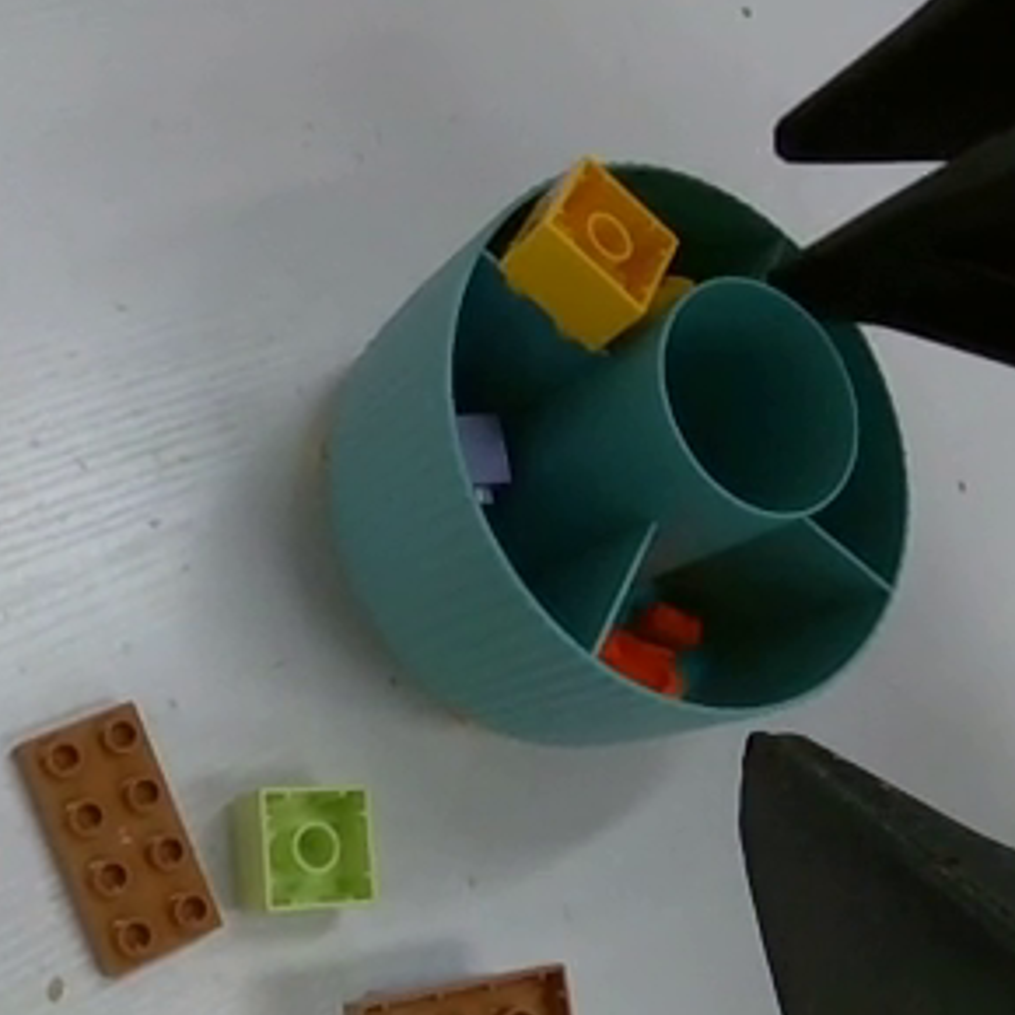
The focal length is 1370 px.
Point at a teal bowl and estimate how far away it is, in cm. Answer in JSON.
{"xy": [495, 603], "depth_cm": 32.7}
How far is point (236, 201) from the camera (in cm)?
41.7
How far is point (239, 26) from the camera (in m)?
0.432
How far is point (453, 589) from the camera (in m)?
0.337
